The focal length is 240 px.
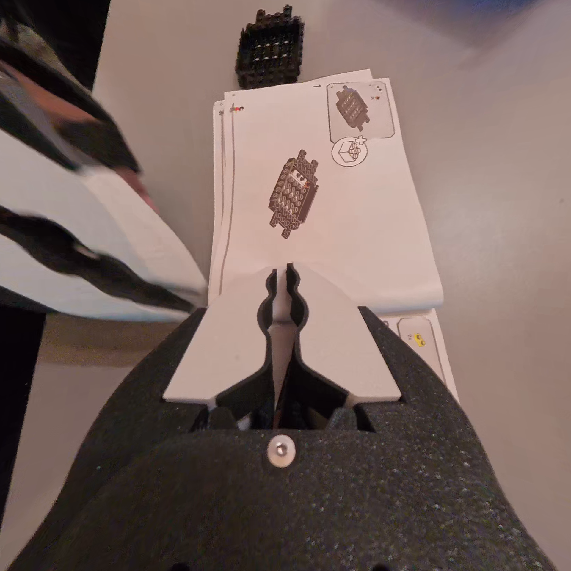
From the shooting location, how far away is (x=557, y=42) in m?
0.164

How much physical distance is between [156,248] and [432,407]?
0.344ft

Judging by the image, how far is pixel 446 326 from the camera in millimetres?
128

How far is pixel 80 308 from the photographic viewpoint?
10.2 centimetres

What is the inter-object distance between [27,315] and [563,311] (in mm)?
332

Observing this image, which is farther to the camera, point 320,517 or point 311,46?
point 311,46

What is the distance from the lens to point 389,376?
69 mm

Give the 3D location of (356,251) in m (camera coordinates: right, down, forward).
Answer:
(0.043, -0.020, 0.144)

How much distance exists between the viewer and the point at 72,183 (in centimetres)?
8.1

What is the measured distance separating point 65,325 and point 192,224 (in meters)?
0.113

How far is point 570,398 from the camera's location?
111 millimetres

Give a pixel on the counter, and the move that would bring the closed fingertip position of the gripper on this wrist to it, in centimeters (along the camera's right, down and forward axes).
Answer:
(494, 154), offset (13.2, -7.2, 0.6)

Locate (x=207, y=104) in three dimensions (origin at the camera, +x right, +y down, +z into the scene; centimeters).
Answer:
(-6.6, -15.3, 20.2)

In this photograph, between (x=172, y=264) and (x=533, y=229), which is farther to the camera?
(x=533, y=229)

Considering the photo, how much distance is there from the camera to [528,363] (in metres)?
0.118

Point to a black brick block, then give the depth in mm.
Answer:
(268, 46), 202 mm

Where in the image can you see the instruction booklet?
[426, 355]

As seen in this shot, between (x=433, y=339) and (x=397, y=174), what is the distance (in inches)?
4.08

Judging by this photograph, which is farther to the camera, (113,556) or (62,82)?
(62,82)

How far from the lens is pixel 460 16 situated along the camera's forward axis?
18.4 cm
